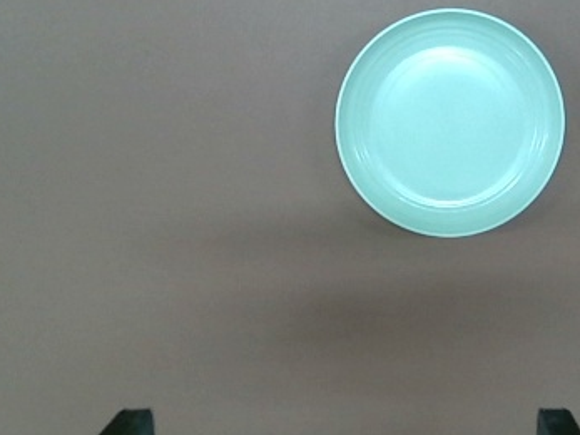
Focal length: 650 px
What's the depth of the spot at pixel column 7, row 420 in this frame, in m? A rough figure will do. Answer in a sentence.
From where the picture was taken, the spot at pixel column 7, row 420 is about 0.70 meters away.

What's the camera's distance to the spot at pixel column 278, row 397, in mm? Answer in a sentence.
Looking through the camera, the spot at pixel column 278, row 397 is about 650 millimeters away.

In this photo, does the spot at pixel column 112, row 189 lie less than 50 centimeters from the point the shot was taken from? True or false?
False

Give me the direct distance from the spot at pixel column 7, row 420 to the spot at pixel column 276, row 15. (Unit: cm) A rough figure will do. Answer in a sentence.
The real-world distance between the spot at pixel column 7, row 420 and the spot at pixel column 276, row 15 is approximately 48 centimeters.

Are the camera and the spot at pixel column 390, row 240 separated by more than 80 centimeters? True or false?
False

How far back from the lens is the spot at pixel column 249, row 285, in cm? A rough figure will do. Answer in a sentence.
The spot at pixel column 249, row 285 appears at a camera distance of 63 centimeters.

